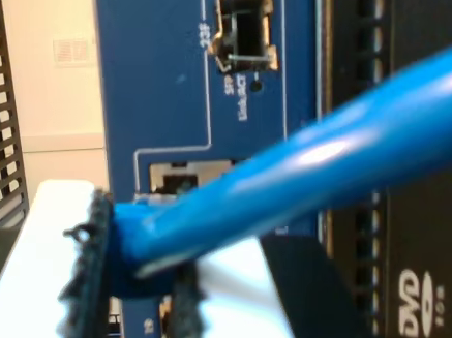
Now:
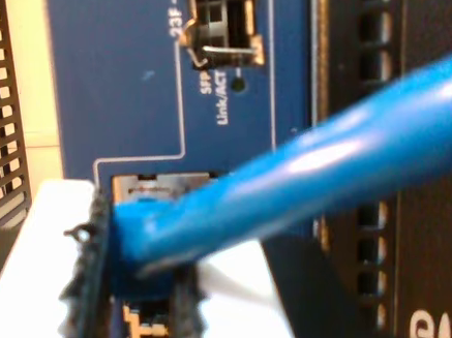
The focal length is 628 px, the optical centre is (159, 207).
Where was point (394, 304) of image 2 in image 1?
[386, 265]
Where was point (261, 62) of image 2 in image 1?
[275, 68]
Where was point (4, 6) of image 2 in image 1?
[1, 14]
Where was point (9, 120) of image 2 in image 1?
[7, 124]
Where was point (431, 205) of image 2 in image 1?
[416, 182]
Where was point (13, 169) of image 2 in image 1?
[11, 172]
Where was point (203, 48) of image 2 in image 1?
[227, 56]
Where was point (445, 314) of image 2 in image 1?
[427, 272]
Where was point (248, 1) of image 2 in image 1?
[265, 17]
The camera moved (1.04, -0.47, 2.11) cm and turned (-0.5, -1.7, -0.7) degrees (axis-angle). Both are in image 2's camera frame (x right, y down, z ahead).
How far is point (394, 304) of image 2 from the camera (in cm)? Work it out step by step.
Same point in image 1: (386, 265)
Lens distortion: small
Without the rotation = (386, 265) rotated by (0.5, 1.7, 0.7) degrees = (406, 263)
Disparity in y = 263 - 304 = -41 px
Pixels from centre = 263 - 207 = 56 px
Depth = (focal length * move down - pixels from centre * move ahead) / disparity = (628 * (-0.47) - 56 * 2.11) / (-41) = (-295.16 - 118.16) / (-41) = -413.32 / (-41) = 10.1 cm
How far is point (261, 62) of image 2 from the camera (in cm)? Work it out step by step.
Same point in image 1: (275, 68)
Lens distortion: small
Without the rotation = (275, 68) rotated by (0.5, 1.7, 0.7) degrees = (296, 63)
Disparity in x = 296 - 261 = 35 px
Pixels from centre = 296 - 159 = 137 px
Depth = (focal length * move right - pixels from centre * move ahead) / disparity = (628 * 1.04 - 137 * 2.11) / 35 = (653.12 - 289.07) / 35 = 364.05 / 35 = 10.4 cm
